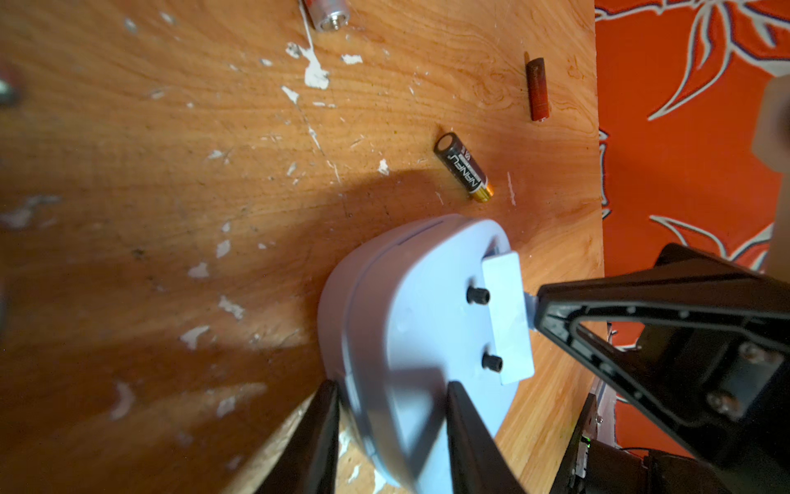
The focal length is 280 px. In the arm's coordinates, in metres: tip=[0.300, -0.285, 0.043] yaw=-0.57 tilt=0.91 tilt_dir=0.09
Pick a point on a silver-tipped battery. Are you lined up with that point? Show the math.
Silver-tipped battery: pixel (327, 19)
Going straight down, the gripper lands at: (400, 395)
Gap right in the picture ≈ -0.019 m
Gap up in the picture ≈ 0.124 m
Picture right, in the arm's axes = (cos(yaw), sin(yaw)) = (cos(-0.57), sin(-0.57)) = (0.842, -0.540)
Picture up, in the arm's axes = (-sin(yaw), cos(yaw)) = (0.540, 0.842)
Move = gap right * picture right + gap up * picture up = -0.019 * (0.842, -0.540) + 0.124 * (0.540, 0.842) = (0.051, 0.115) m
New position = tip + move = (0.300, -0.285) + (0.051, 0.115) = (0.351, -0.170) m
Length of the move = sqrt(0.051^2 + 0.115^2) = 0.126 m
Lined up (within 0.02 m)? 0.126 >= 0.02, so no
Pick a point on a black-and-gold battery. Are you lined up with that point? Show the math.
Black-and-gold battery: pixel (451, 150)
Going straight down, the gripper lands at: (400, 395)
Gap right in the picture ≈ 0.053 m
Gap up in the picture ≈ 0.097 m
Picture right, in the arm's axes = (cos(yaw), sin(yaw)) = (cos(-0.57), sin(-0.57)) = (0.842, -0.540)
Picture up, in the arm's axes = (-sin(yaw), cos(yaw)) = (0.540, 0.842)
Move = gap right * picture right + gap up * picture up = 0.053 * (0.842, -0.540) + 0.097 * (0.540, 0.842) = (0.097, 0.053) m
New position = tip + move = (0.300, -0.285) + (0.097, 0.053) = (0.397, -0.232) m
Length of the move = sqrt(0.097^2 + 0.053^2) = 0.111 m
Lined up (within 0.02 m)? 0.111 >= 0.02, so no
